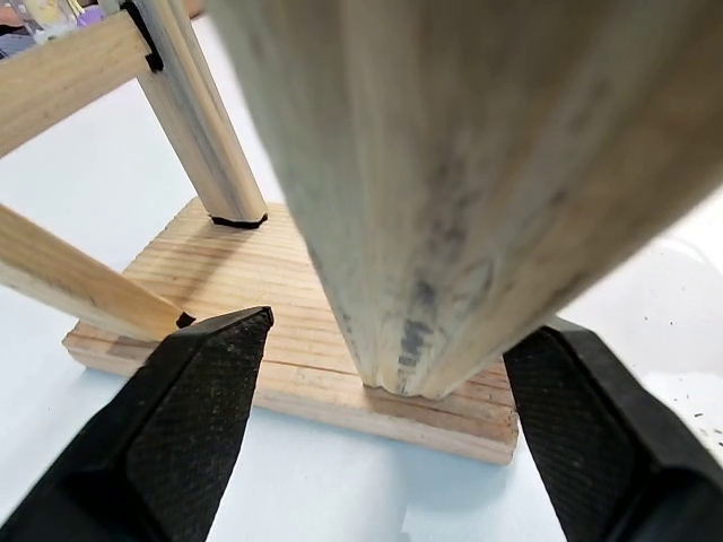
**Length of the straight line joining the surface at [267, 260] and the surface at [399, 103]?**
19.0 centimetres

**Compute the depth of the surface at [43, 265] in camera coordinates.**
12.8 centimetres

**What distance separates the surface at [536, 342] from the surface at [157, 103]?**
22.1 centimetres

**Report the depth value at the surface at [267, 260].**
21.7 centimetres

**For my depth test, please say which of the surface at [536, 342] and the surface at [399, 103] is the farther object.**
the surface at [536, 342]

